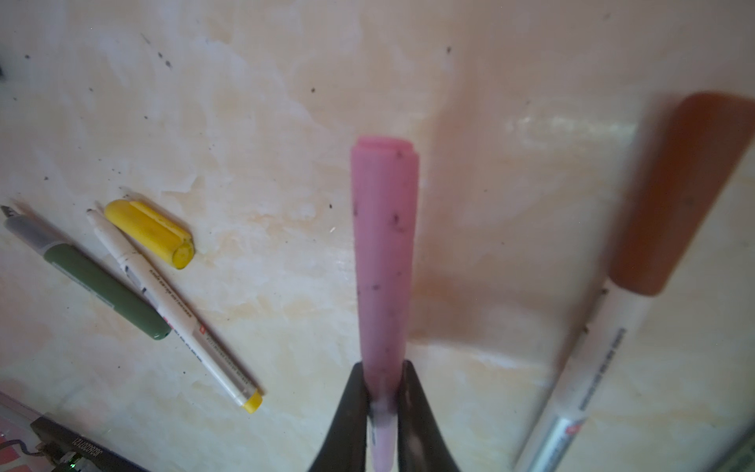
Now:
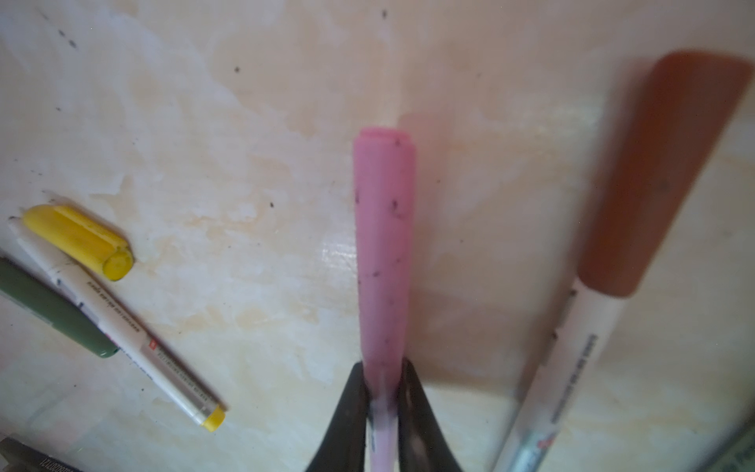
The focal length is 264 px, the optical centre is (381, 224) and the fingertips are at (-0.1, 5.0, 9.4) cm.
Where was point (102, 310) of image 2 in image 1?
[161, 296]
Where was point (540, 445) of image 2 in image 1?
[568, 432]
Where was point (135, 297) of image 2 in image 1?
[190, 285]
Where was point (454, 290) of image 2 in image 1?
[493, 287]
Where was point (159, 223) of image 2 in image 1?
[223, 219]
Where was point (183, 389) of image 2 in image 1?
[227, 372]
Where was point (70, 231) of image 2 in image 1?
[144, 223]
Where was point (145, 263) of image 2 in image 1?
[204, 254]
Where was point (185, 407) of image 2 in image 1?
[228, 389]
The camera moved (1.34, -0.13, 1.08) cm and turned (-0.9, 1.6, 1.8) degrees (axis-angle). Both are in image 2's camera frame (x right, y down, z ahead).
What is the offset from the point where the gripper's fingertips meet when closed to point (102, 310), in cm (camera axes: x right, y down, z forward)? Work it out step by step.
Same point in image 1: (161, 296)
Lens distortion: small
Without the rotation = (161, 296) rotated by (0.9, -1.6, -1.8) degrees = (152, 300)
Parallax in x = 152 − 102 = 50 px
Pixels from centre = 152 − 381 = -229 px
Depth = (focal length × move right − pixels from centre × move ahead) ÷ parallax = (264 × 1.34 − (-229) × 1.08) ÷ 50 = (353.76 − (-247.32)) ÷ 50 = 601.08 ÷ 50 = 12.0 cm
Right of the camera ≈ -12.7 cm
Down from the camera ≈ 3.7 cm
From the fingertips = (right, down, depth) − fingertips = (-12.7, 3.7, 12.0) − (-0.1, 5.0, 9.4) = (-12.6, -1.3, 2.6) cm
If I closed now, would that point be between the fingertips? no
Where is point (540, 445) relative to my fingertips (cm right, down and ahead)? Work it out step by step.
Same point in image 1: (568, 432)
Lens distortion: small
Without the rotation = (568, 432) rotated by (0.9, -1.6, -1.8) degrees = (561, 416)
Parallax in y = 416 − 445 = -29 px
Pixels from centre = 416 − 224 = 192 px
Depth = (focal length × move down − pixels from centre × move ahead) ÷ parallax = (264 × (-0.13) − 192 × 1.08) ÷ (-29) = (-34.32 − 207.36) ÷ (-29) = -241.68 ÷ (-29) = 8.3 cm
Right of the camera ≈ 5.0 cm
Down from the camera ≈ 6.6 cm
From the fingertips = (right, down, depth) − fingertips = (5.0, 6.6, 8.3) − (-0.1, 5.0, 9.4) = (5.1, 1.6, -1.1) cm
If I closed now, would that point be between the fingertips? no
